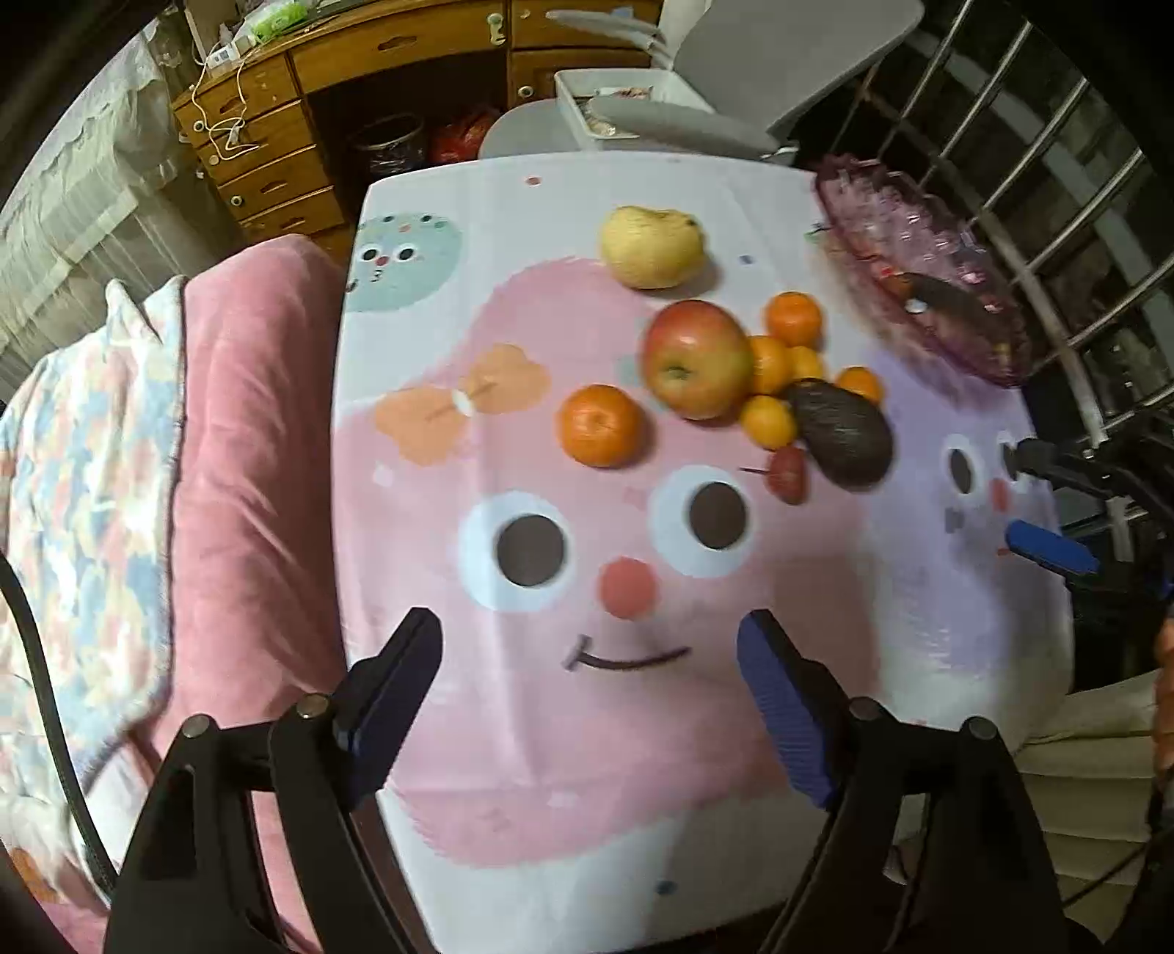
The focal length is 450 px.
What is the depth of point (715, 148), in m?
0.39
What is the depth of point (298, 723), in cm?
6.5
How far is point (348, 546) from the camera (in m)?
0.25
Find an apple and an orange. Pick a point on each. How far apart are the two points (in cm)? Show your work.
Apple: pixel (695, 349), depth ≈ 23.2 cm
Orange: pixel (601, 422), depth ≈ 24.2 cm
Offset across the image ≈ 6.5 cm
Depth offset = 24.2 − 23.2 = 1.0 cm
Straight-line distance = √(offset across the image² + depth offset²) = √(6.5² + 1.0²) = 6.6 cm
